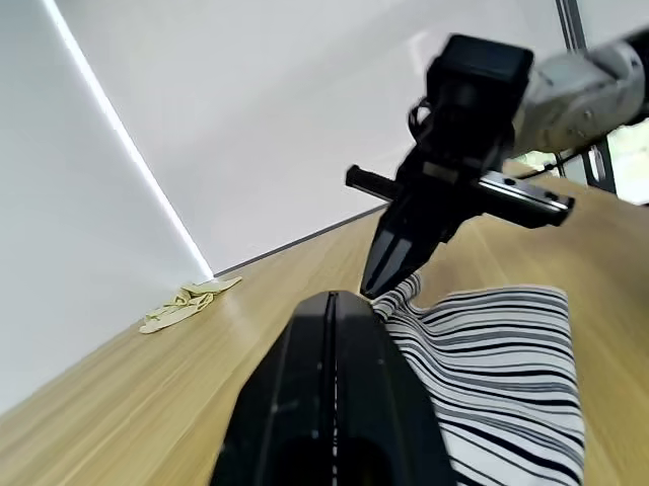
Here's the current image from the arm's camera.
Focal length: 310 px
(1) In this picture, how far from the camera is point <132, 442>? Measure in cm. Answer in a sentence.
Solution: The z-distance from the camera to point <132, 442> is 27.4 cm.
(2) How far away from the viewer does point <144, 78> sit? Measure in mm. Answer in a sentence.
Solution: From the lens, point <144, 78> is about 775 mm away.
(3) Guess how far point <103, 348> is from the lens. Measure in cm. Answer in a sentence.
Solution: From where the picture was taken, point <103, 348> is about 62.6 cm away.
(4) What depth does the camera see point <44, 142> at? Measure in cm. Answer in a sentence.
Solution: The z-distance from the camera to point <44, 142> is 69.3 cm.
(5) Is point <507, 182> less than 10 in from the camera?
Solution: Yep.
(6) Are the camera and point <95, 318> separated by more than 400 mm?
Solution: Yep.
